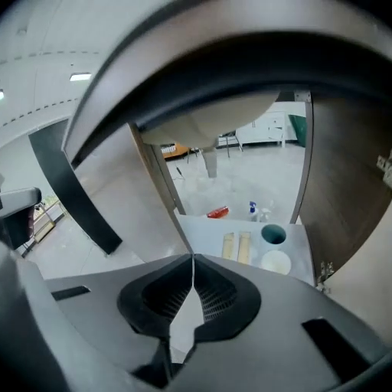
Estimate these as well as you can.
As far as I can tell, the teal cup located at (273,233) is 33cm from the camera.
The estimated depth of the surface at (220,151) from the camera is 265cm.
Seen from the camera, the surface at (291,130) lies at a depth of 201cm.
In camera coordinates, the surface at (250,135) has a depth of 217cm.
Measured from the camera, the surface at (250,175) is 137cm away.
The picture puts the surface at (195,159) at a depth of 258cm.
